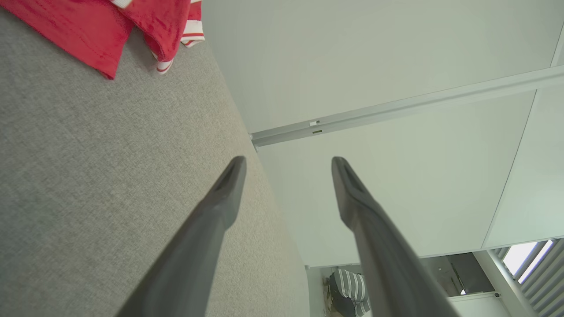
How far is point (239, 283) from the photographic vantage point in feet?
0.917

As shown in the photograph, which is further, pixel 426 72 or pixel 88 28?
pixel 426 72

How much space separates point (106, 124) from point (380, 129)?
0.702 meters

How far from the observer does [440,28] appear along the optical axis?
522 millimetres

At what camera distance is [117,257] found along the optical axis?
144 millimetres

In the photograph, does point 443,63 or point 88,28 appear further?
point 443,63

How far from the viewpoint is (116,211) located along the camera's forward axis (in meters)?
0.149

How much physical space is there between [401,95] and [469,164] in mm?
385

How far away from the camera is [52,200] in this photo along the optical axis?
0.381ft

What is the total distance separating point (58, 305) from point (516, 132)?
3.421ft

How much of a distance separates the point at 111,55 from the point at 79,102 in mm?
47

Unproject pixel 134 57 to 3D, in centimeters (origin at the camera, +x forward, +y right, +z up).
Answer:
(19.2, -13.3, 8.7)

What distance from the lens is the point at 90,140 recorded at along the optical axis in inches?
5.59

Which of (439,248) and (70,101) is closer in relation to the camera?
(70,101)

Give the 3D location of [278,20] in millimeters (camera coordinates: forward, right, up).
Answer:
(562, -9, 347)

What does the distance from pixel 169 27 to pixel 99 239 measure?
168mm

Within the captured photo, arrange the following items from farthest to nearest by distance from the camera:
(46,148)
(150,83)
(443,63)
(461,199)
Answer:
(461,199) > (443,63) > (150,83) > (46,148)

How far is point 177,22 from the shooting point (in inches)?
7.02

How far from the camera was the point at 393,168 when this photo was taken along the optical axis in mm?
773

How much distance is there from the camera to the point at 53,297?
10.7 cm

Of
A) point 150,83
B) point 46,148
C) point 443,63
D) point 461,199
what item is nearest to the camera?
point 46,148

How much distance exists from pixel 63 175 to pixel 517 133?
40.91 inches

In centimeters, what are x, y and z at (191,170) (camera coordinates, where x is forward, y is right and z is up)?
(23.6, -9.9, -1.9)
